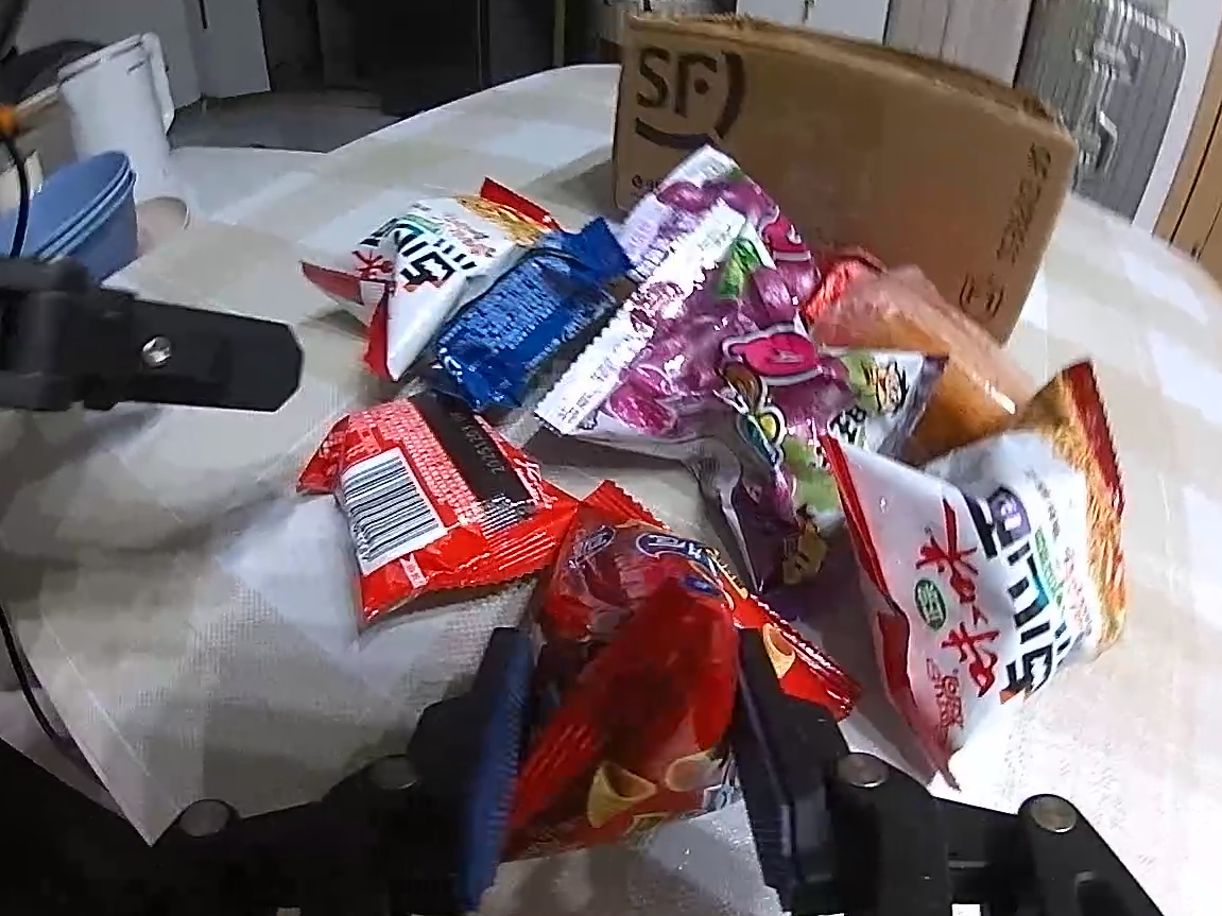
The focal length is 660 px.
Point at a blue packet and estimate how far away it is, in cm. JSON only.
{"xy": [520, 321], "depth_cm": 18.7}
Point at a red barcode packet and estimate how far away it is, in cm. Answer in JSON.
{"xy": [425, 501], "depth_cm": 16.6}
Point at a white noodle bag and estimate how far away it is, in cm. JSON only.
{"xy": [1009, 565], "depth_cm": 12.5}
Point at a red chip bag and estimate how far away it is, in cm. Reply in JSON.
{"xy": [648, 671], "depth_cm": 9.9}
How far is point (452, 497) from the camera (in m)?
0.17
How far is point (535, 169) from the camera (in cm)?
39.5
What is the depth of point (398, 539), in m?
0.16
